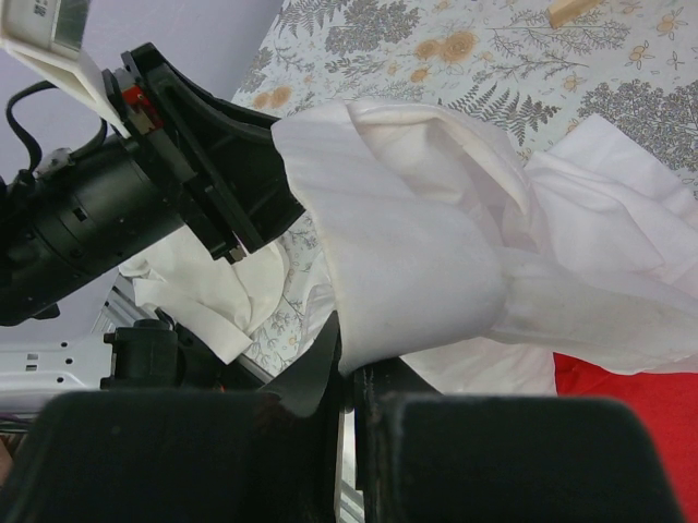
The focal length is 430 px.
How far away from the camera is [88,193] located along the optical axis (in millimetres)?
199

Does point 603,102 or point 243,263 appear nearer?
point 603,102

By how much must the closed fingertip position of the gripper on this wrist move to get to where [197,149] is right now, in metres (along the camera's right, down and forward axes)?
(-0.070, -0.072, 0.044)

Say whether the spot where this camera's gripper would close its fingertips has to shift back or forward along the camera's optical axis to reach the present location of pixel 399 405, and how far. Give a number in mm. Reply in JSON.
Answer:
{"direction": "back", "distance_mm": 114}

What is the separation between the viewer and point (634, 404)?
12.65 inches

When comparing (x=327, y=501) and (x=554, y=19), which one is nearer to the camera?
(x=327, y=501)

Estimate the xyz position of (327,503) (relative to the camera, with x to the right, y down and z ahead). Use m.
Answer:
(-0.004, 0.040, 0.071)

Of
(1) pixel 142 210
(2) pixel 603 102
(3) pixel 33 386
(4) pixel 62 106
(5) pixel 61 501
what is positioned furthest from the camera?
(4) pixel 62 106

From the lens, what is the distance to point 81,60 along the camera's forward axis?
0.163 meters

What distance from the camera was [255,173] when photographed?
22.2 centimetres

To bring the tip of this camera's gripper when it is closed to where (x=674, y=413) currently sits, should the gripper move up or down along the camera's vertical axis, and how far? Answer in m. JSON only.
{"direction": "down", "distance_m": 0.089}

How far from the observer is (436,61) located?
0.536 m

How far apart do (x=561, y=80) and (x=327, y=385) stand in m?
0.482

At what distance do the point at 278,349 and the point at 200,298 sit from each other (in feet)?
0.437

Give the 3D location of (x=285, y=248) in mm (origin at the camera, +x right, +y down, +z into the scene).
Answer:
(-90, -23, 571)

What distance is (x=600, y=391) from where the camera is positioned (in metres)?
0.334

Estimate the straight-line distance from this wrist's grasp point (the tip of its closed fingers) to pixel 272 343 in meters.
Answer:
0.408

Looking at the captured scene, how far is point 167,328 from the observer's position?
47.8cm

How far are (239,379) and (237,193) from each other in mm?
370

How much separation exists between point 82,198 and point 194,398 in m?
0.204

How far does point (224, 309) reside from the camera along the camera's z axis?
22.16 inches

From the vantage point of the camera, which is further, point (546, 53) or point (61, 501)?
point (546, 53)

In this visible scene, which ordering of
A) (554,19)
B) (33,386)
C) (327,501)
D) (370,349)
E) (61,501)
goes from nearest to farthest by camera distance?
1. (61,501)
2. (327,501)
3. (370,349)
4. (33,386)
5. (554,19)

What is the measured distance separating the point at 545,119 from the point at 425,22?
234mm

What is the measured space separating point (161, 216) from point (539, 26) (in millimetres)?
476

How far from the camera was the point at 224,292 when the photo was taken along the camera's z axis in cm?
55.7

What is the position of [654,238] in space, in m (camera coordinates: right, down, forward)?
(0.235, -0.022, 0.328)
